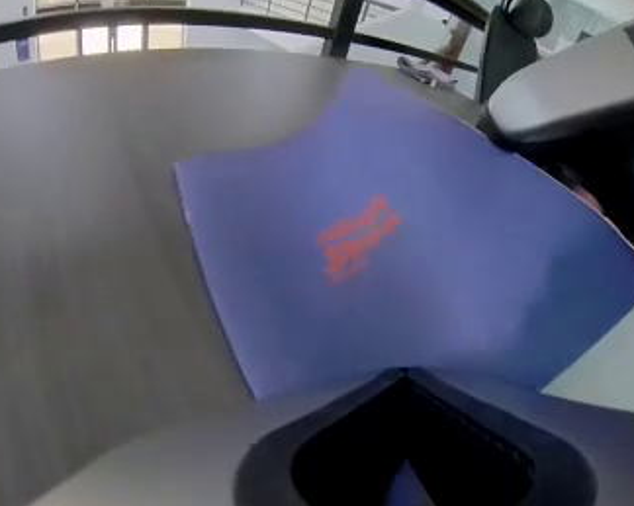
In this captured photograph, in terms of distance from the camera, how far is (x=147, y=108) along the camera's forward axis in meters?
0.23

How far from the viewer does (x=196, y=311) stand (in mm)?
123

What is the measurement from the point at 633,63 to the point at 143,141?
10.57 inches

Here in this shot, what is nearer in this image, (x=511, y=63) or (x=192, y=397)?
(x=192, y=397)

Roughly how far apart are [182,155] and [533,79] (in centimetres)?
20.5

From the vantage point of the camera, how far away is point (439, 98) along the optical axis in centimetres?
51.1

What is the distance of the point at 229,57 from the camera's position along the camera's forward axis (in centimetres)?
38.2

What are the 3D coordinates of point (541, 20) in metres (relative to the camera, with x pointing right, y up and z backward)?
(0.686, 0.776, -0.603)

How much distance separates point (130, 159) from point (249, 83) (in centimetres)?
19.3

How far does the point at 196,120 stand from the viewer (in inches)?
9.21

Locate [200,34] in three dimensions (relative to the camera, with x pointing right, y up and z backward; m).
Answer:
(-2.933, 4.807, -5.804)

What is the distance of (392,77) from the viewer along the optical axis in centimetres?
53.6

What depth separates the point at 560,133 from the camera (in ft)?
0.23

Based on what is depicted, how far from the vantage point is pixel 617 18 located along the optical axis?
6.320 feet

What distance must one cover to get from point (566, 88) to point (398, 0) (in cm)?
483.9

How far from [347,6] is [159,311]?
729 mm

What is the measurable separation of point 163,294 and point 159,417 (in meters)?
0.05

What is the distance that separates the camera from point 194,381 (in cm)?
10.4

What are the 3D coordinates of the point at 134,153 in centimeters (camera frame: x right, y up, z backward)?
(-12.6, 6.3, -18.9)
